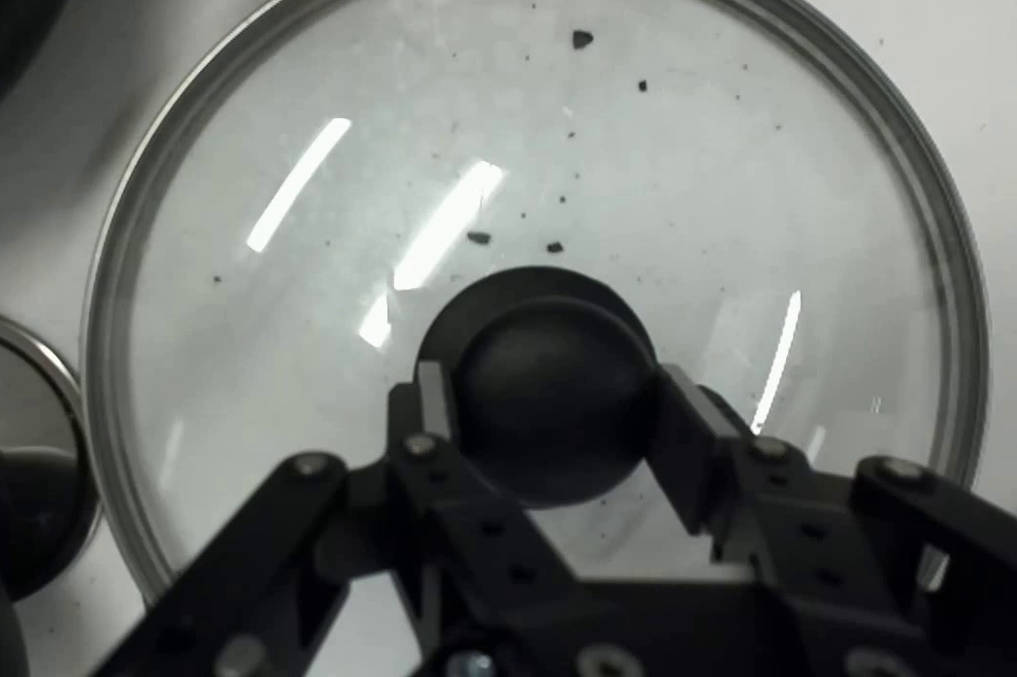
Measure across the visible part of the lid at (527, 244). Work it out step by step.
Actual size ≈ 24.4 cm
Opposite edges: (88, 307), (951, 185)
Size in the image = √((951 − 88)² + (307 − 185)²) = 872 px
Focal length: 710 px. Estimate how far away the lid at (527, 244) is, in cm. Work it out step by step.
Distance = focal length × actual size / size in the image = 710 × 24.4 / 872 = 19.9 cm
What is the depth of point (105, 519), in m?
0.226
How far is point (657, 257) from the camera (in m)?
0.205
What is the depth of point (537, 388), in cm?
14.9
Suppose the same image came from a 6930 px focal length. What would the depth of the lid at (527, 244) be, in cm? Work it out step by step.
Distance = focal length × actual size / size in the image = 6930 × 24.4 / 872 = 193.9 cm
